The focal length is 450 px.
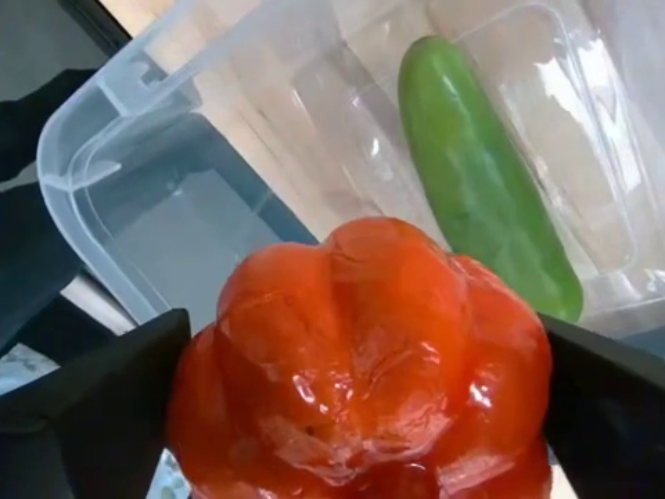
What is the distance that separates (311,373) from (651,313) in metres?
0.272

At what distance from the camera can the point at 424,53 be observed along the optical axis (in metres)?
0.212

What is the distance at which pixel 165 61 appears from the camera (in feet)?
0.838

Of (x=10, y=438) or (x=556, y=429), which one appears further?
(x=556, y=429)

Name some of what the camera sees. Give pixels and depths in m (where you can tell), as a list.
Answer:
- red pepper (362, 333): 0.073 m
- green cucumber (486, 180): 0.225 m
- clear basket (139, 125)

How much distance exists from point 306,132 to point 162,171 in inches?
4.37

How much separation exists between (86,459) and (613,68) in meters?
0.240

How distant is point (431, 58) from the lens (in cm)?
21.2

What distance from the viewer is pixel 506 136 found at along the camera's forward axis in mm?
228

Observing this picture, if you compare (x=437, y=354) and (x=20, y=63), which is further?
(x=20, y=63)

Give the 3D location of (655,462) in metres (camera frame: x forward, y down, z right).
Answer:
(0.069, 0.032, 0.048)

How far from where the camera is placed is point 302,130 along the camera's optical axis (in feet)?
0.854

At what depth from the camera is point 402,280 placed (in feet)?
0.248

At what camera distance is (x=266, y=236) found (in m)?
0.315

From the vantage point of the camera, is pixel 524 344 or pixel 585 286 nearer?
pixel 524 344

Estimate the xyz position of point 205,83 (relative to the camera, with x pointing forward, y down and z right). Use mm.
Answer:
(259, -97, -74)

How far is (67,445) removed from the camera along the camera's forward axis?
60 mm
